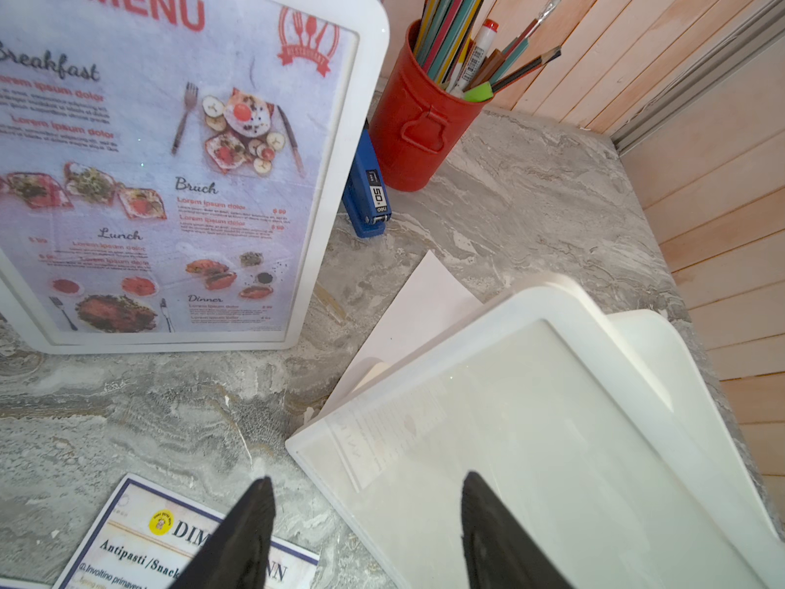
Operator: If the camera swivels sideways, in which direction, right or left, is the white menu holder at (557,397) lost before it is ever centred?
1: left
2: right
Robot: 1
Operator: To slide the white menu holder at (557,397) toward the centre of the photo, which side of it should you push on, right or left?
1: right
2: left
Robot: 1
